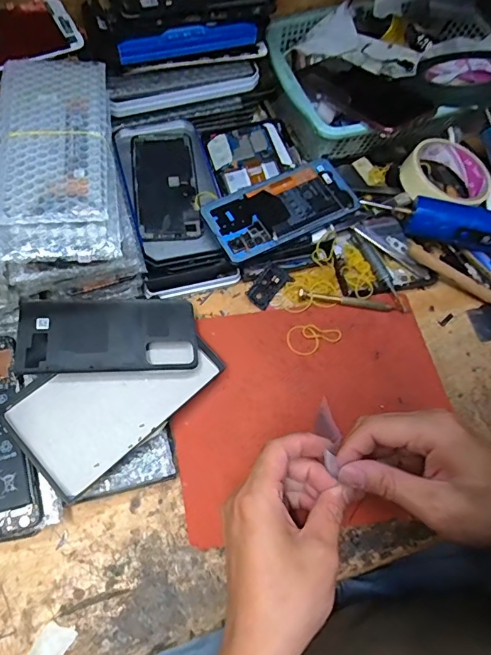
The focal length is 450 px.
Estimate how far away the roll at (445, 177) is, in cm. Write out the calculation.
Endpoints: (399, 177), (490, 177)
Physical size ≈ 9.9 cm
Size in pixels = 490 - 399 = 91 px
Distance from the camera = focal length × physical size / size in pixels = 450 × 9.9 / 91 = 49.0 cm
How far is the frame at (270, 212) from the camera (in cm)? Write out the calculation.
Endpoints: (215, 237), (346, 183)
Physical size ≈ 14.3 cm
Size in pixels = √((346 - 215)² + (237 - 183)²) = 142 px
Distance from the camera = focal length × physical size / size in pixels = 450 × 14.3 / 142 = 45.3 cm
